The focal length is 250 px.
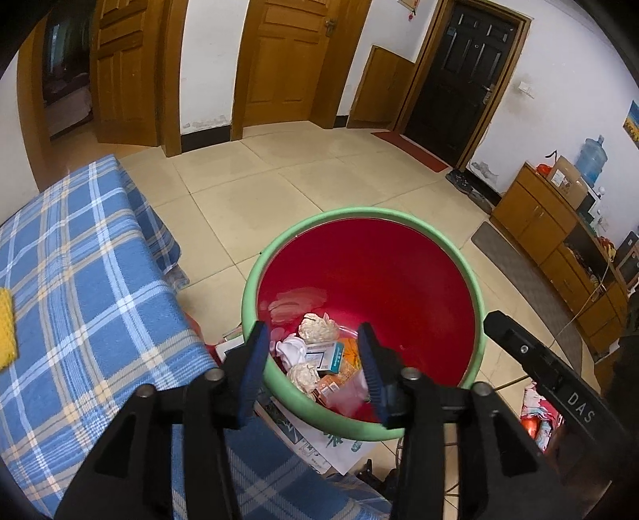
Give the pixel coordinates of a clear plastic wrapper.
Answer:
[348, 392]

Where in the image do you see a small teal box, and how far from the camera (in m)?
(334,357), 0.350 m

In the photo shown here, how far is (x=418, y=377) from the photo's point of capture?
7.2 centimetres

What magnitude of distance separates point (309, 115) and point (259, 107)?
1.823 ft

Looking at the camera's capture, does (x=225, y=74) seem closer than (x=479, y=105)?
Yes

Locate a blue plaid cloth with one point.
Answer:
[80,304]

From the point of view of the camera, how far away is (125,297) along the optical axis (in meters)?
0.139

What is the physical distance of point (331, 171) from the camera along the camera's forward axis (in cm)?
143.5

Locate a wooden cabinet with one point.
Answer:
(559, 248)

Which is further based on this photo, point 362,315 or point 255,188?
point 255,188

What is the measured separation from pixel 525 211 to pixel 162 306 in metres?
2.125

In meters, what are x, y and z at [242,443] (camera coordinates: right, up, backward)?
(-0.042, -0.101, -0.107)

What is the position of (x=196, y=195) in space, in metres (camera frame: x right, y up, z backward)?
(-0.579, 0.335, -1.048)

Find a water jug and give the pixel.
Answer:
[593,156]

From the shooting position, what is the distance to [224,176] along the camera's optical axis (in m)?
1.183

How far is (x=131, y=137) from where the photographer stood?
1224 millimetres

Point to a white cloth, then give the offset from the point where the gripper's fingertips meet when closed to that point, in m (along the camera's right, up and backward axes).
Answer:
(294, 348), offset (-0.033, -0.090, -0.221)

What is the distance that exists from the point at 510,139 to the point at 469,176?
0.616m

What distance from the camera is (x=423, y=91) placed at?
2.025 metres

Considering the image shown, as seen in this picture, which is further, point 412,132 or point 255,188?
point 412,132

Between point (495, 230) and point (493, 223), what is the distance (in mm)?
90

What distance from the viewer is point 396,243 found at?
0.299 m

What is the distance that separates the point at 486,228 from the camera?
1.509 metres
